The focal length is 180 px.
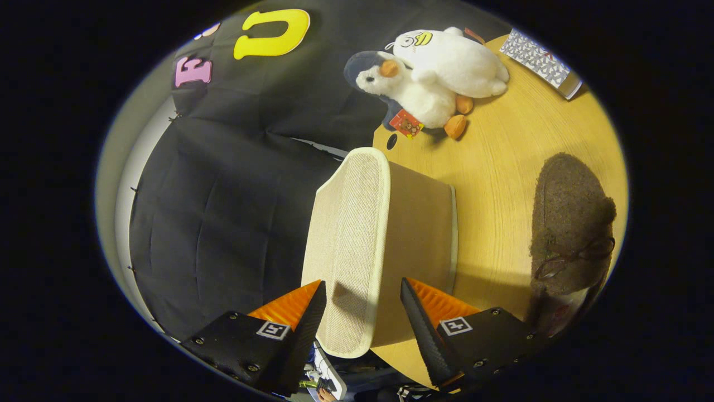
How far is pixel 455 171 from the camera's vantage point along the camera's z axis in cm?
27.6

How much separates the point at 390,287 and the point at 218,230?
852 millimetres

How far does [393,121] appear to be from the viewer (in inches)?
10.57

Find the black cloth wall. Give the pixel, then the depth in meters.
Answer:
(234, 195), 0.717 meters

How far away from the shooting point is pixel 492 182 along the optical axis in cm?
20.4

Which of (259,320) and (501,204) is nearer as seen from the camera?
(259,320)

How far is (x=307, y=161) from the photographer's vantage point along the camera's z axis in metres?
0.88

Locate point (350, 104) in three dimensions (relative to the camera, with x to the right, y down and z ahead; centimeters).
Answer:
(-4.6, -47.1, 61.3)

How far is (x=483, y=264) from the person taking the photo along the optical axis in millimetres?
191

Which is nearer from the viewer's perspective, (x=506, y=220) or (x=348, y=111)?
(x=506, y=220)

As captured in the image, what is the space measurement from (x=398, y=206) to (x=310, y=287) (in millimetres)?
121

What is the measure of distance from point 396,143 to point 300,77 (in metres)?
0.48

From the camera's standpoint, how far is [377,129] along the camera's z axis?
2.233 ft

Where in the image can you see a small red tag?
(406, 124)

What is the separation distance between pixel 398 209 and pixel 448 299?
4.35 inches

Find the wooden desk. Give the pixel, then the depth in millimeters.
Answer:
(502, 167), 188 millimeters

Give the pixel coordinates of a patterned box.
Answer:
(541,61)

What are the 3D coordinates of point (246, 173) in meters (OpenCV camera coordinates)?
(-0.566, -0.197, 0.756)

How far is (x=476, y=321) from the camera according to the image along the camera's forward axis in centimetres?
6.1

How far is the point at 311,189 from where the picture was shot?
0.86 meters

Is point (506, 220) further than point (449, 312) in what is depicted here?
Yes

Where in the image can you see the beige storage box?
(362, 245)
